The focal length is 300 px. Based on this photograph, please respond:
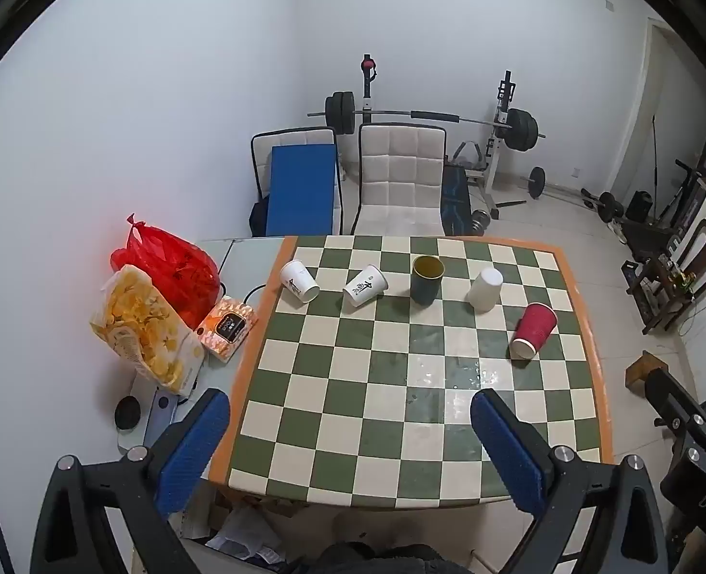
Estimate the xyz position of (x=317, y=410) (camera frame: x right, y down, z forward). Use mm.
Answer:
(-71, 248, 559)

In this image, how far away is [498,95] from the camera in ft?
5.489

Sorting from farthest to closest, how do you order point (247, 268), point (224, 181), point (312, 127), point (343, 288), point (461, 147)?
point (461, 147)
point (312, 127)
point (224, 181)
point (247, 268)
point (343, 288)

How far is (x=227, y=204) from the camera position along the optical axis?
1.127 m

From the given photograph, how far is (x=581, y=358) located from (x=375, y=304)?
57.2 cm

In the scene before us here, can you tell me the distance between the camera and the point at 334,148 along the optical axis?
125.0cm

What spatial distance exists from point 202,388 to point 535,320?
2.571 feet

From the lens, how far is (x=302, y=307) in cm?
72.4

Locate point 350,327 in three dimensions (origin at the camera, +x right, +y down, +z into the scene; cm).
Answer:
(-0.7, 9.3, 68.2)

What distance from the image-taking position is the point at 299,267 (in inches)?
28.30

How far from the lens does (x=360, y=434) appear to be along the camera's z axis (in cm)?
52.3

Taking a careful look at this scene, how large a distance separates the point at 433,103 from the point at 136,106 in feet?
7.083

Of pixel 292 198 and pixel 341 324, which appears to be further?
pixel 292 198

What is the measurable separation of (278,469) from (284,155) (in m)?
1.260

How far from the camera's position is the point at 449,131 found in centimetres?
215.8

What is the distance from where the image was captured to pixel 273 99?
1425 mm

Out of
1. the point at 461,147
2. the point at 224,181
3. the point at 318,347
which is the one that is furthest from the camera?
the point at 461,147

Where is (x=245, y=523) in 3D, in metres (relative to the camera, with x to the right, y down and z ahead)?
(-0.395, 0.858, 0.773)

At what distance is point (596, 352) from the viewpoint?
57.9 centimetres

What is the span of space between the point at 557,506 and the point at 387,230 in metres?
1.363

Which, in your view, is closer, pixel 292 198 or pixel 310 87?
pixel 292 198

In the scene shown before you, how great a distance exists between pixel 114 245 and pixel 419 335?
2.548ft
